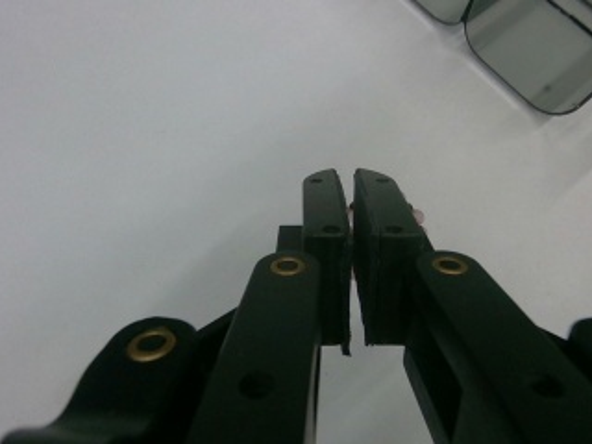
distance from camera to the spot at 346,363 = 5.9 inches
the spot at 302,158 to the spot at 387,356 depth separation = 1.0 inches
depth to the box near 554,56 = 5.7 inches
